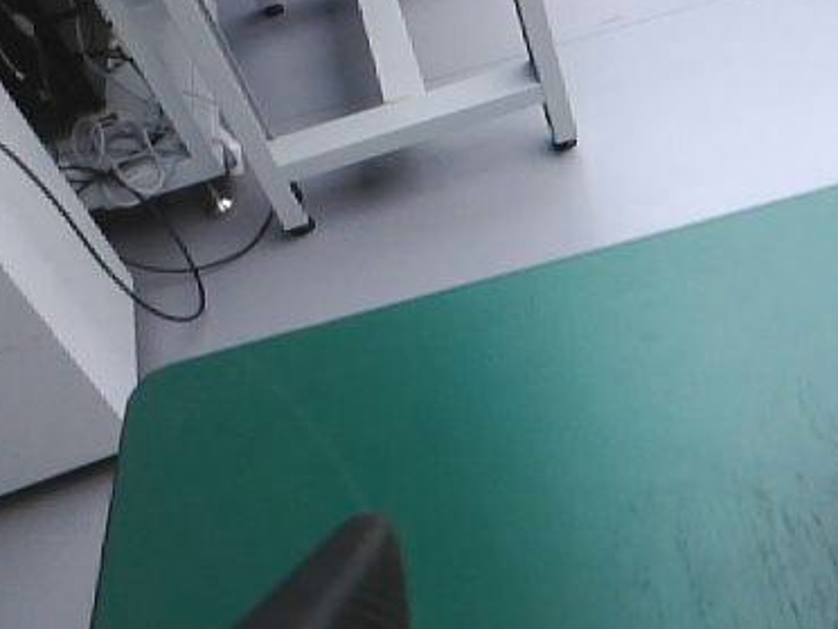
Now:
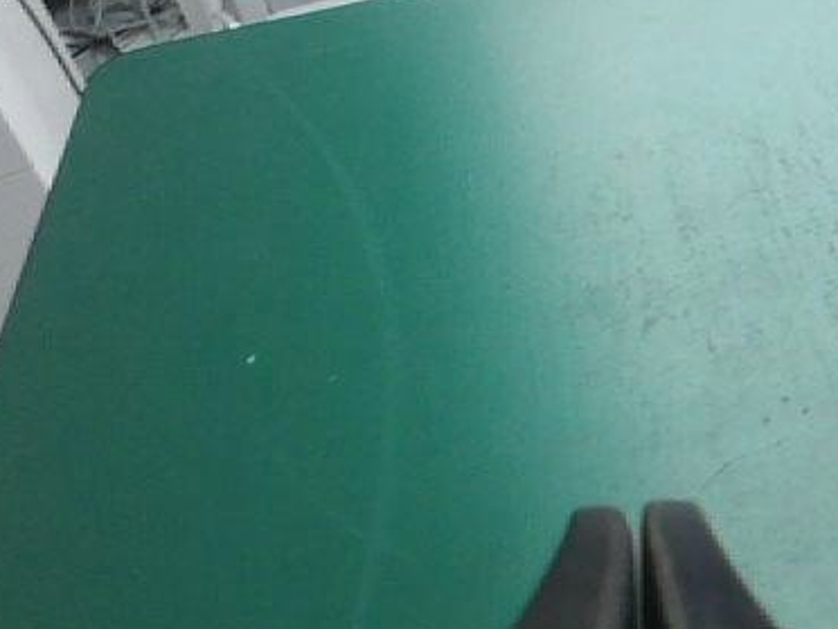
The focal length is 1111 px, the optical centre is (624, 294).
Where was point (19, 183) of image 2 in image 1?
[39, 347]
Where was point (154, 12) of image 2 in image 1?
[155, 140]
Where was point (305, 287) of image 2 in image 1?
out of view
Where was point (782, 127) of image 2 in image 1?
[782, 475]
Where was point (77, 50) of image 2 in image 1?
[84, 187]
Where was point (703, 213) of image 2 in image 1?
[715, 580]
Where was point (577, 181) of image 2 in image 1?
[597, 538]
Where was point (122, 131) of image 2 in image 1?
[168, 469]
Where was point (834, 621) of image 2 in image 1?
out of view
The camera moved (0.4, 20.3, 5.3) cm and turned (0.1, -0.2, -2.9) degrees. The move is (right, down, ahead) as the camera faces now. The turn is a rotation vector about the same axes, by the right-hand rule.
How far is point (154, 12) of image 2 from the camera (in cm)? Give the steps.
In image 1: (155, 140)
Lens distortion: small
Corrected for the turn = (155, 140) rotated by (-0.1, 0.2, 2.9) degrees = (168, 119)
Disparity in y = 119 - 12 = 107 px
Pixels from centre = 119 - 294 = -175 px
Depth = (focal length * move down - pixels from centre * move ahead) / disparity = (1111 * 20.3 - (-175) * 5.3) / 107 = (22553.3 - (-927.5)) / 107 = 23480.8 / 107 = 219.4 cm
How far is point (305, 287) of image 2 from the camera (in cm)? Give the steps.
In image 1: out of view, so can't triangulate
Depth: about 56.8 cm
